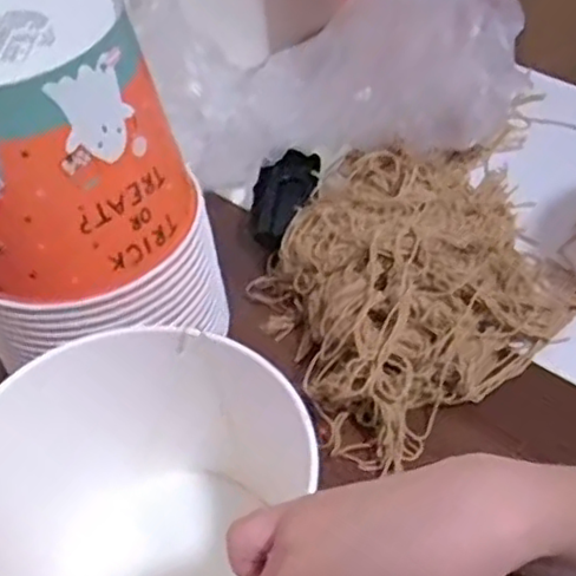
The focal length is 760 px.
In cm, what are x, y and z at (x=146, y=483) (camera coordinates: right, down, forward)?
(-8.7, 12.3, 47.7)

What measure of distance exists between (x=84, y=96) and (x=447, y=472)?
0.258 meters

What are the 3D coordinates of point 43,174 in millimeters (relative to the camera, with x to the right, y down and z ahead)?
(-124, -57, 410)

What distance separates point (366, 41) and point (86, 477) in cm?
38.5

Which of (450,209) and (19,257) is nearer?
(19,257)

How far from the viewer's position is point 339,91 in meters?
0.649

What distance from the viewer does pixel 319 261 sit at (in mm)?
555

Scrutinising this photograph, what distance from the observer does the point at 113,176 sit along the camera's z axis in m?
0.432

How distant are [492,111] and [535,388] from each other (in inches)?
9.27

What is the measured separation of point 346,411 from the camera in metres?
0.518

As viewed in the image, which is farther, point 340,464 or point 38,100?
point 340,464

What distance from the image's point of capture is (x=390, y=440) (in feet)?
1.607

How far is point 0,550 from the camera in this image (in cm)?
43.8

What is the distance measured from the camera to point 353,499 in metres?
0.274

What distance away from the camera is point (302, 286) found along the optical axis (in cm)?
57.1

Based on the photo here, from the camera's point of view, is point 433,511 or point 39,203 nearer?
point 433,511

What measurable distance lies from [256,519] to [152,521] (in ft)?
0.628

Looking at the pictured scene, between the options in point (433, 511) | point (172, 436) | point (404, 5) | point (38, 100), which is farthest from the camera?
point (404, 5)

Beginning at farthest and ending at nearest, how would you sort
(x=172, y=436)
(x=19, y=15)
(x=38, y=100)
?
1. (x=172, y=436)
2. (x=19, y=15)
3. (x=38, y=100)

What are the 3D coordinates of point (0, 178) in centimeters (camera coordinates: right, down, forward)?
(-14.4, -5.4, 40.8)

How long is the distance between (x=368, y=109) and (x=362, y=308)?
208 mm

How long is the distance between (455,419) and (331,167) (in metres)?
0.279

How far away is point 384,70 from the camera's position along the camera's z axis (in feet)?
2.029
